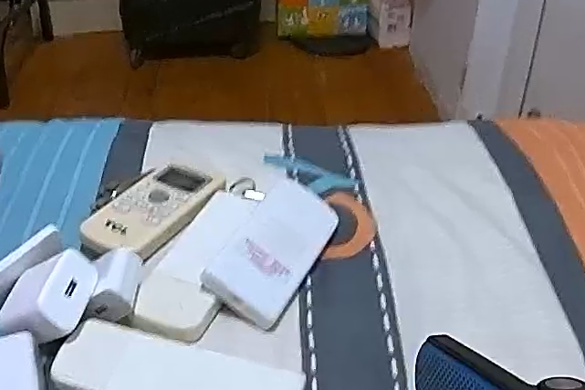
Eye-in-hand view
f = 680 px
**Question:** Which direction, right or left, would a robot push the remote control to get it to the labelled white pack?
**Answer:** right

**Question:** Check this for me: is the labelled white pack wider than 100 millimeters? Write 1 for yes and 0 for no.
**Answer:** 0

